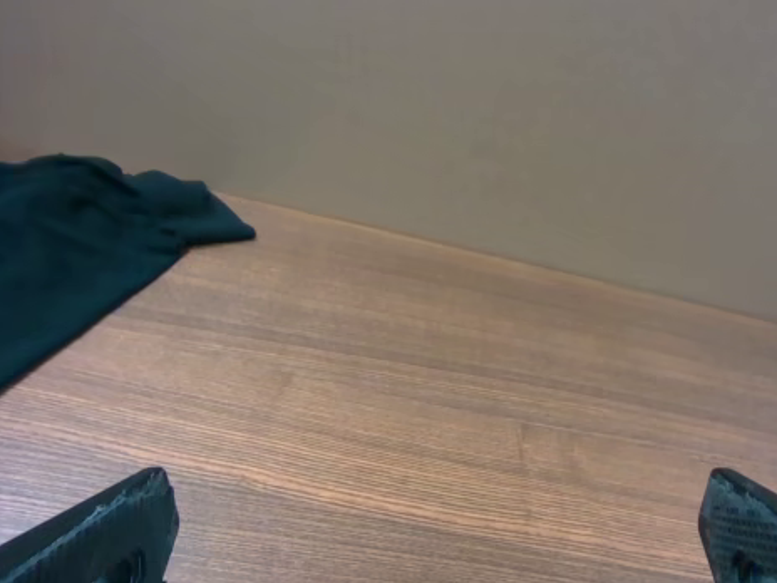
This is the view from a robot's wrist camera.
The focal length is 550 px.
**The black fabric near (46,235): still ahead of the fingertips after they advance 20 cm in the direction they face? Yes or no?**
yes

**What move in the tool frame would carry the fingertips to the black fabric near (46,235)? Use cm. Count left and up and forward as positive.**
[30.0, -6.1, 31.6]

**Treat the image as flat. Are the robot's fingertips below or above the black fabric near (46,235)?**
below

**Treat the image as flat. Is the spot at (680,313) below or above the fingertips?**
above

